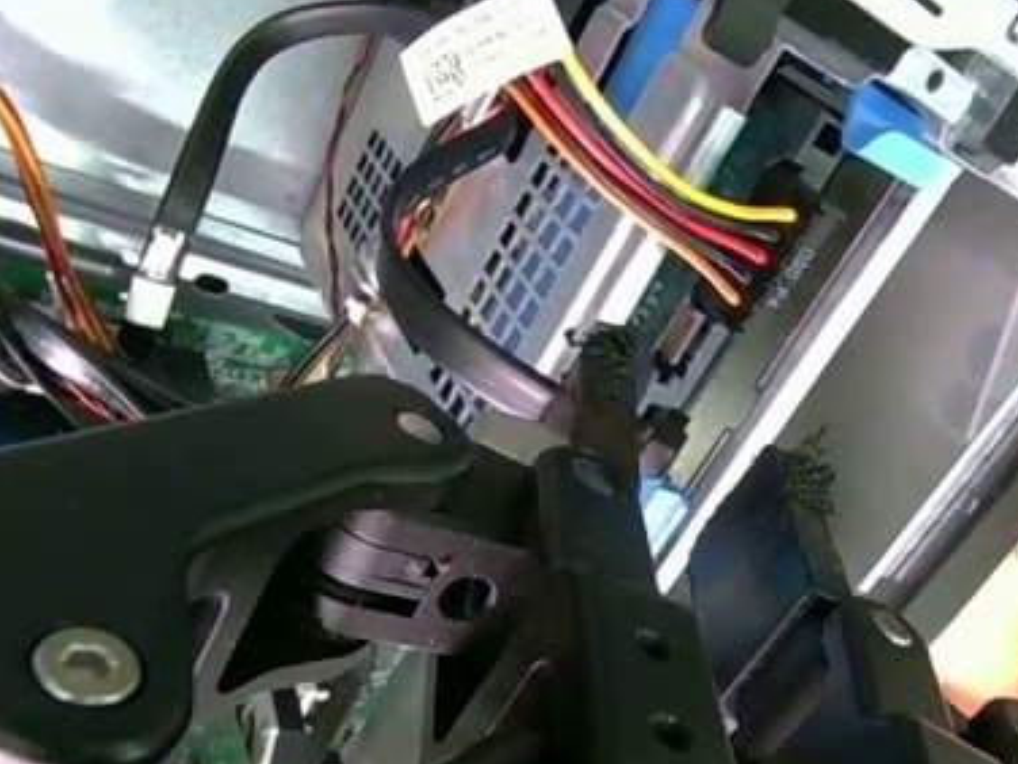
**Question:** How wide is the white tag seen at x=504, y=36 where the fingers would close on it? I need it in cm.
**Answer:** 1.2

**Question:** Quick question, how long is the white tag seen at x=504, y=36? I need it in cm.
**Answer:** 2.4

